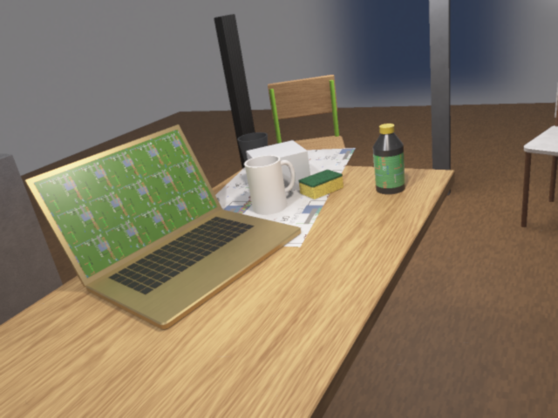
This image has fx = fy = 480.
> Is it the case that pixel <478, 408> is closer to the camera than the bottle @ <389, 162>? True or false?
false
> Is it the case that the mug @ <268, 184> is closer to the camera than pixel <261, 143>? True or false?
true
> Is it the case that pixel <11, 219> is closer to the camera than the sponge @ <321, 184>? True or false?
false
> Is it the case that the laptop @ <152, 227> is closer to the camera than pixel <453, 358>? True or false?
true
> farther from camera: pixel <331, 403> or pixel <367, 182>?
pixel <331, 403>
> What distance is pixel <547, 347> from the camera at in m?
1.8 m
